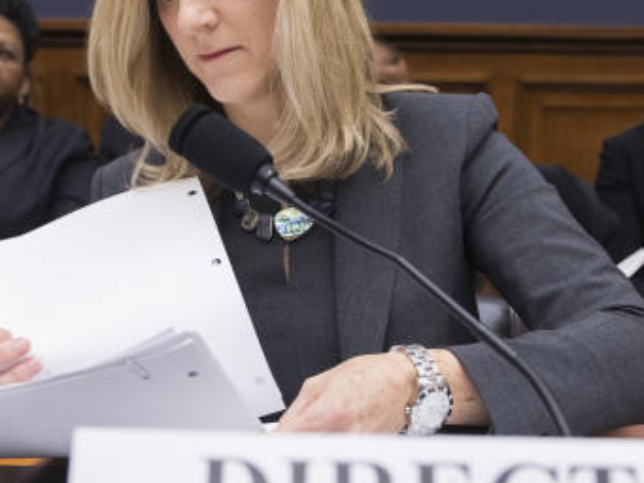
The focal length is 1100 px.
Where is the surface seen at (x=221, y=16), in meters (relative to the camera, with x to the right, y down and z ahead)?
(-0.11, -0.24, 1.18)

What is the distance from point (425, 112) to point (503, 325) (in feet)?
2.04

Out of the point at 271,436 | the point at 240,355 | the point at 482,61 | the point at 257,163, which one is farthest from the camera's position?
the point at 482,61

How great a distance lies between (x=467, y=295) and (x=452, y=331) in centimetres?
4

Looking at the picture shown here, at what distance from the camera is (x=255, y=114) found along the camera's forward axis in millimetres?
1272

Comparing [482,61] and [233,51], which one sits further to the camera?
[482,61]

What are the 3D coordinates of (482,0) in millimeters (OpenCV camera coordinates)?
(532, -806, 3688)

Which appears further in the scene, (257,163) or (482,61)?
(482,61)

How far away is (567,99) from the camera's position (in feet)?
12.0

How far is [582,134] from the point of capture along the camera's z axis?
12.0ft

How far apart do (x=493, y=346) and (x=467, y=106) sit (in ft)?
1.78

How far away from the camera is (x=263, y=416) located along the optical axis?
1.09m

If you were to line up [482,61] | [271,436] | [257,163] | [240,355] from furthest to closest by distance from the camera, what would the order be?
[482,61] > [240,355] > [257,163] > [271,436]

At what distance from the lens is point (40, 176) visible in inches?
97.0

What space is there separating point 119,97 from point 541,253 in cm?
51

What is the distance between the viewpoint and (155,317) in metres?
1.03

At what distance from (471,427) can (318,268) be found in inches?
10.7

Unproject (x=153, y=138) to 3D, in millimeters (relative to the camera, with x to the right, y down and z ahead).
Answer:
(-199, -122, 1286)

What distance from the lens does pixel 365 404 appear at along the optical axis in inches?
33.8

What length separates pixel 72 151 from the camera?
255 cm

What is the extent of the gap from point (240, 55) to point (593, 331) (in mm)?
471

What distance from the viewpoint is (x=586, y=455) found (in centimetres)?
46
